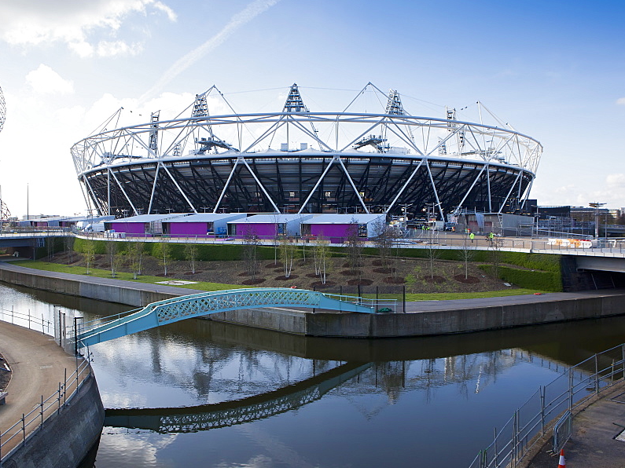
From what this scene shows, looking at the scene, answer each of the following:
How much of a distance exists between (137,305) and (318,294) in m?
12.1

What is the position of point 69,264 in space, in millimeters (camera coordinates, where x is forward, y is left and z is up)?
(44157, 22493, -2804)

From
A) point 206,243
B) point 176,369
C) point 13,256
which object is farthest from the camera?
point 13,256

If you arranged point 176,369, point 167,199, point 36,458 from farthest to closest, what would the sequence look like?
1. point 167,199
2. point 176,369
3. point 36,458

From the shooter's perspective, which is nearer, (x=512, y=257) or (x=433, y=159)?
(x=512, y=257)

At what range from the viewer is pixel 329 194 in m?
58.7

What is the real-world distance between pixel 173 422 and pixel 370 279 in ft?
60.1

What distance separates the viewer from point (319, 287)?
2935 centimetres

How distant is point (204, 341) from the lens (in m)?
23.0

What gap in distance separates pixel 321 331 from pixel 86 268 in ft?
84.0

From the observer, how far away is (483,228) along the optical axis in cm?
5564

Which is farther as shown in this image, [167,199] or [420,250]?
[167,199]

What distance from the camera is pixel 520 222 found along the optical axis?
60.0m

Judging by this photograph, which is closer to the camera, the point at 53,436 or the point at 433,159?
the point at 53,436

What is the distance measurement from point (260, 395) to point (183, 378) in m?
3.18

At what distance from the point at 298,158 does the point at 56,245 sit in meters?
27.8

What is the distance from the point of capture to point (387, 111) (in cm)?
7063

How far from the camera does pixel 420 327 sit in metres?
23.0

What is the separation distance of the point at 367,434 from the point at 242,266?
2314 cm

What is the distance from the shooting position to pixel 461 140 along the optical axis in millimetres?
68371

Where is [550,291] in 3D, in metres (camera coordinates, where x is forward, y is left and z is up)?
(29.40, -13.91, -3.38)

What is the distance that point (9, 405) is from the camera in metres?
10.8

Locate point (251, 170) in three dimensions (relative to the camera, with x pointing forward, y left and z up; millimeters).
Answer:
(55197, 7003, 7292)
